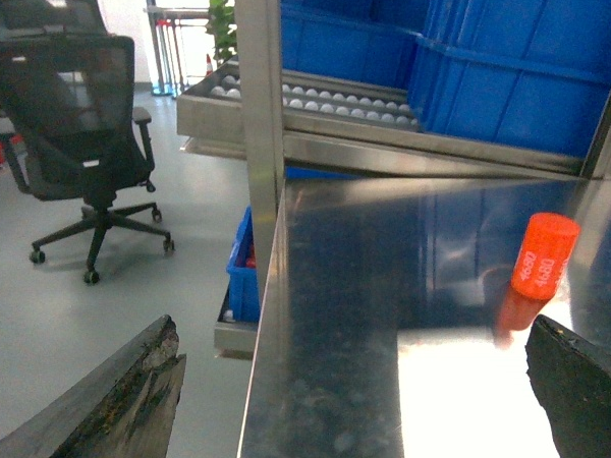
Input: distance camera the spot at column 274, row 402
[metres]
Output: Its depth is about 0.316 metres.
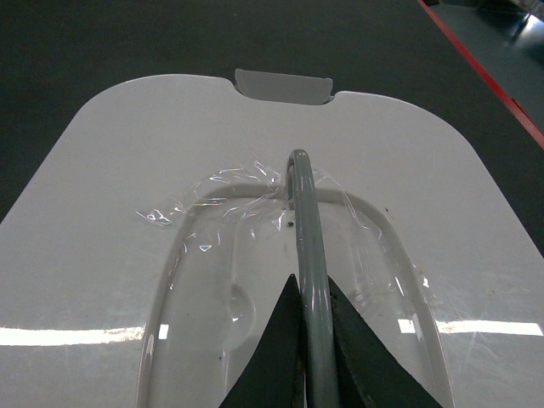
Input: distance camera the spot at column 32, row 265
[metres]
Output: Its depth is about 0.120 metres.
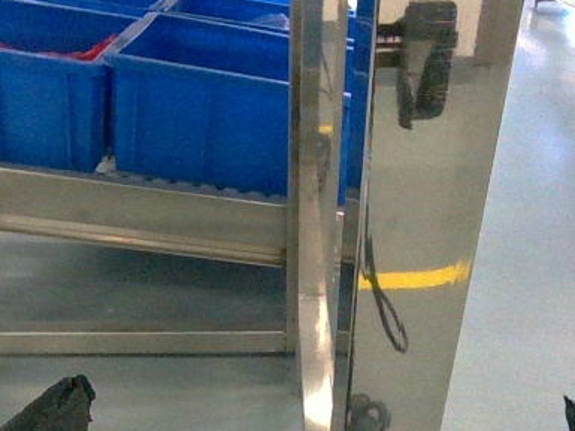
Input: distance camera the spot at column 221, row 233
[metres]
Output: Its depth is about 0.889 metres.
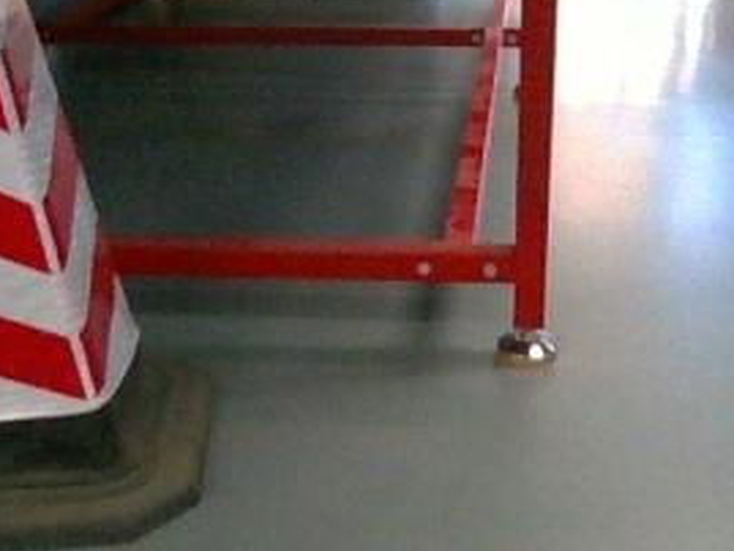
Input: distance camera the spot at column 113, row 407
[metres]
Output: Its depth is about 1.139 metres.
